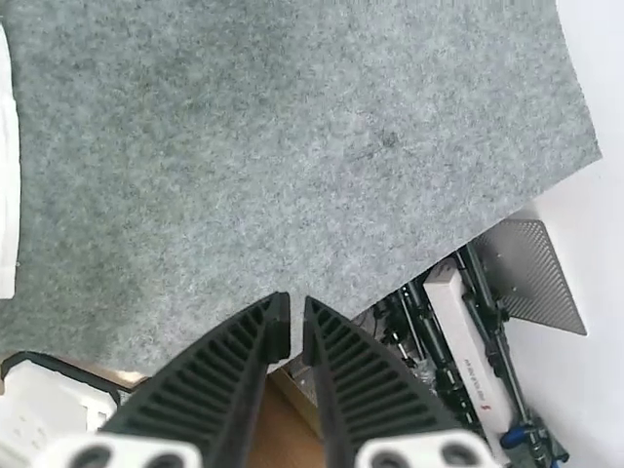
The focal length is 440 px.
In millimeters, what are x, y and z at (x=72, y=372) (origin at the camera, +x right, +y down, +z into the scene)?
(-139, 77, 247)

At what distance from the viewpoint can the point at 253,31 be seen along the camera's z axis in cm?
27.3

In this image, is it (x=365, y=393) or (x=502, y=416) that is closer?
(x=365, y=393)

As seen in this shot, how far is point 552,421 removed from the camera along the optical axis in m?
1.204

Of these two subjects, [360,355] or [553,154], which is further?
[553,154]

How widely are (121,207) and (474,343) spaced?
1015mm

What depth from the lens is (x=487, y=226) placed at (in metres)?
0.365

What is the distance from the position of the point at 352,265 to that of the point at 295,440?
19.3cm

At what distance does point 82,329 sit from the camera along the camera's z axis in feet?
0.811

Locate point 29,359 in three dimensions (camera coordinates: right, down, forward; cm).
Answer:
(-15.8, 6.7, 23.8)

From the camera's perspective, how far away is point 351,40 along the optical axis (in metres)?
0.300

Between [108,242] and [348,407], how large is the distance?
0.207 meters

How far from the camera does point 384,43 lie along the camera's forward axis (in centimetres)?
31.1

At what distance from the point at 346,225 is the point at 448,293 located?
2.671 ft

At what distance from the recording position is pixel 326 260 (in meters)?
0.308

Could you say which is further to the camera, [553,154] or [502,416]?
[502,416]

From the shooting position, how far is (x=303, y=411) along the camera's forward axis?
43.2 cm
